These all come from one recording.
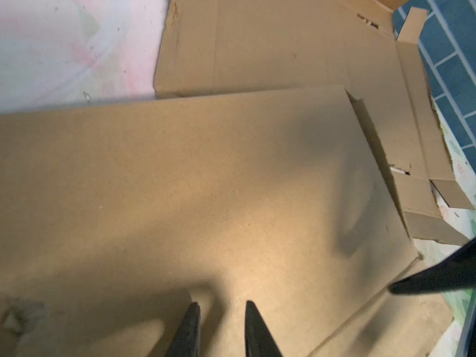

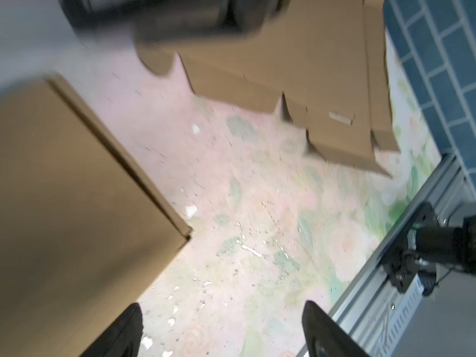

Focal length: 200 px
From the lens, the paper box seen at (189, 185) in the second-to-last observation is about 4.2 inches away.
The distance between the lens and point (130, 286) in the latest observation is 5.6 inches.
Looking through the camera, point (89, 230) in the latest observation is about 5.3 inches away.
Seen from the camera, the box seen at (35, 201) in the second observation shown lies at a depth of 4.9 inches.
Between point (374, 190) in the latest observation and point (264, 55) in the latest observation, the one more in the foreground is point (264, 55) in the latest observation.
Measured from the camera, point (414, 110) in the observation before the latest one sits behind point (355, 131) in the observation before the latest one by 8.3 inches.
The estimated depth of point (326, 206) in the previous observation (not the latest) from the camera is 5.9 inches.
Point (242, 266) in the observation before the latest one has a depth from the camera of 4.3 inches.
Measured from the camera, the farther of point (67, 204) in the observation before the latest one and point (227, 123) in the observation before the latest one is point (227, 123) in the observation before the latest one.
